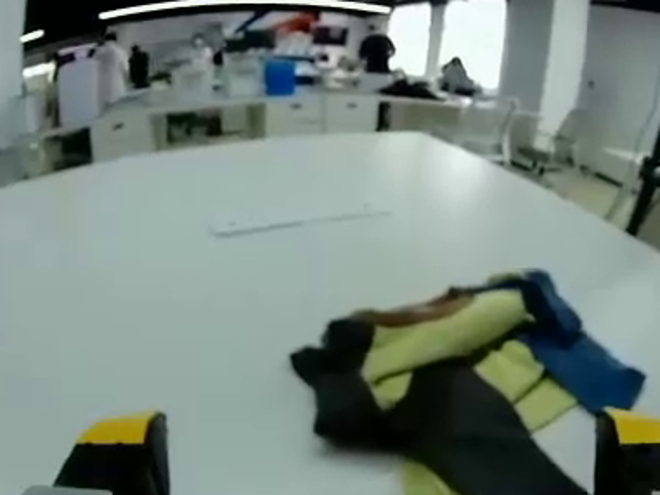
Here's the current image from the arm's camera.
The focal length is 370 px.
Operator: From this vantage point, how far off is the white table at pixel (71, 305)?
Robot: 35.5 centimeters
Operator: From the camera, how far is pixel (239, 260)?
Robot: 45.3 centimeters
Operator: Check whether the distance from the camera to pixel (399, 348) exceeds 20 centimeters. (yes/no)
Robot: yes
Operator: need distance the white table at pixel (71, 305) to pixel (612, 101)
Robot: 529.2 centimeters
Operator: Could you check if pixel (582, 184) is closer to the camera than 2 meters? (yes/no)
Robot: no
